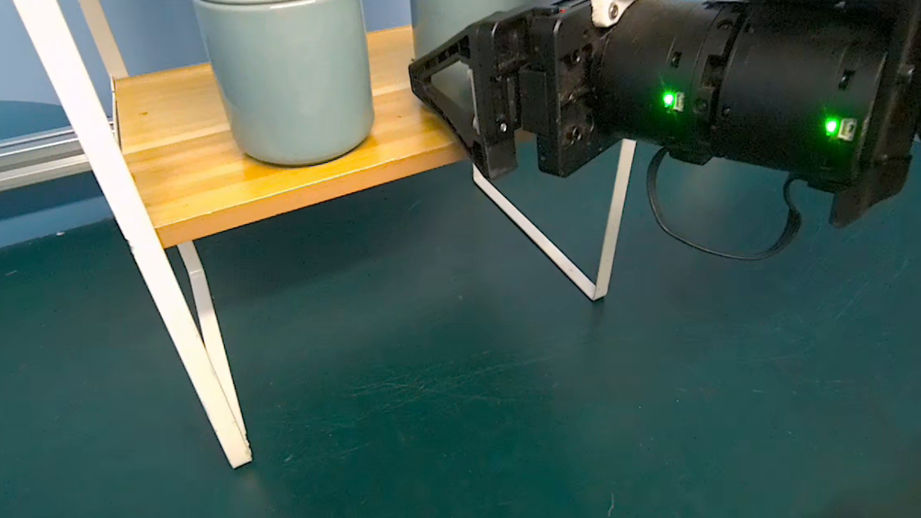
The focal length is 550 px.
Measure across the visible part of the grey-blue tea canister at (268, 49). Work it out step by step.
True size ≈ 7.1 cm
Edges: (212, 66), (363, 22)
Size in pixels = √((363 − 212)² + (66 − 22)²) = 157 px
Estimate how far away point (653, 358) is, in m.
0.376
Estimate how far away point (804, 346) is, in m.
0.382
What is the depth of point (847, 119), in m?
0.162
